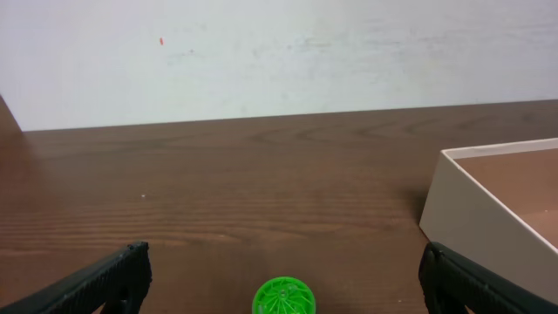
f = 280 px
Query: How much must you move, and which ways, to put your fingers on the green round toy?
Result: 0.1 inches right, 5.1 inches down and 3.3 inches forward
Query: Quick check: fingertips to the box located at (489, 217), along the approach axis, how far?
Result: Approx. 4.1 inches
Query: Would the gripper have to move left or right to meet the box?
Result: Right
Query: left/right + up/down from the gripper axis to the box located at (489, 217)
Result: 6.3 inches right and 2.5 inches down
